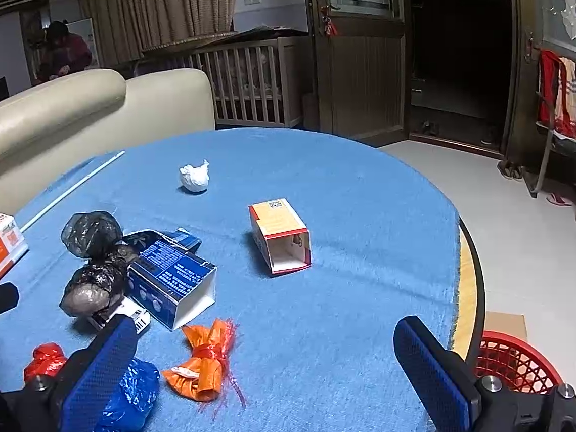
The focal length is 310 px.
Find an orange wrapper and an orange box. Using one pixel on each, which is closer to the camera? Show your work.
Orange wrapper: at (200, 378), depth ≈ 21.2 cm
Orange box: at (278, 229), depth ≈ 31.7 cm
Depths: 21.2 < 31.7
Answer: orange wrapper
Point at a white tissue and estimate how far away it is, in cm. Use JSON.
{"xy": [194, 179], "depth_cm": 49.9}
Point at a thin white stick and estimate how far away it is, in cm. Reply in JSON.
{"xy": [119, 154], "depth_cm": 75.1}
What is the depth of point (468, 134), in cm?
238.1
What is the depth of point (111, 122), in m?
0.76
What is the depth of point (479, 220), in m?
1.37
